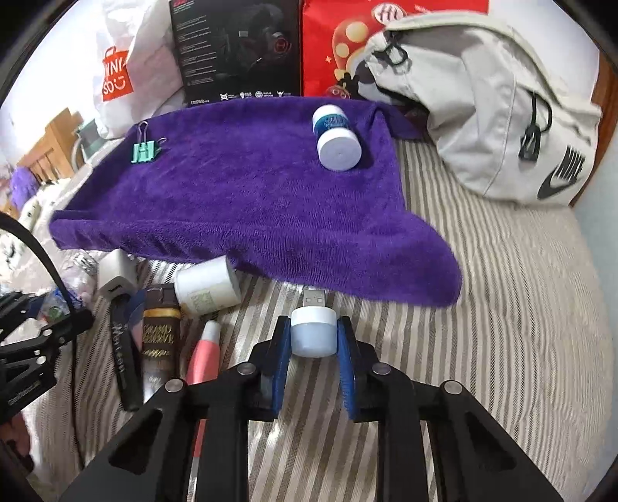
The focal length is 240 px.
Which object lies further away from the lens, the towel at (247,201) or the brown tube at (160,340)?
The towel.
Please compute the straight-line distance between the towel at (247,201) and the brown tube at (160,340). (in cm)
About 12.0 centimeters.
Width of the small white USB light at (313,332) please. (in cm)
About 2.2 centimeters.
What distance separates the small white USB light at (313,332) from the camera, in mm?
About 108 millimeters.
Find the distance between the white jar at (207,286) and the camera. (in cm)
About 11.4 centimeters.
